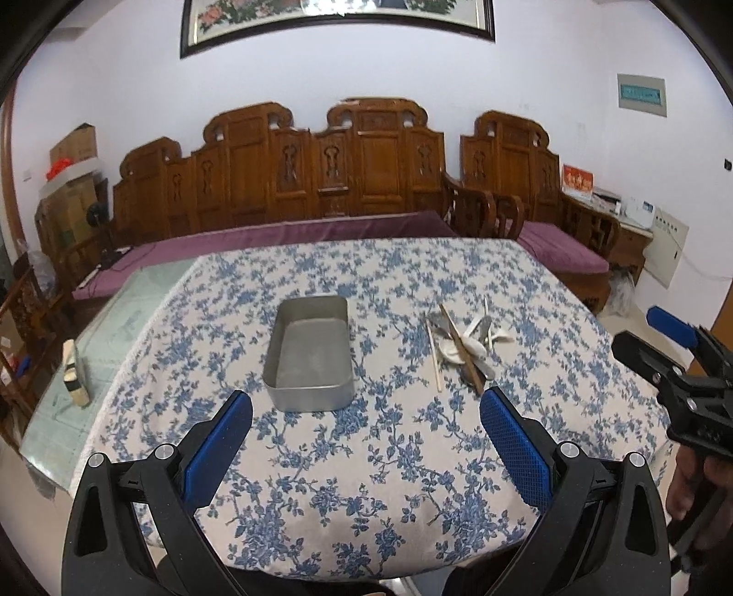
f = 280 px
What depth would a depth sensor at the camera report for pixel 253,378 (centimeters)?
roughly 41.5 centimetres
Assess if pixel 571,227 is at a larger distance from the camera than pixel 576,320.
yes
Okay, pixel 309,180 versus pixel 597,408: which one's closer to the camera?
pixel 597,408
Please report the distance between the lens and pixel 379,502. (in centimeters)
roughly 26.6 centimetres
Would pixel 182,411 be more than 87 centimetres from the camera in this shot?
no
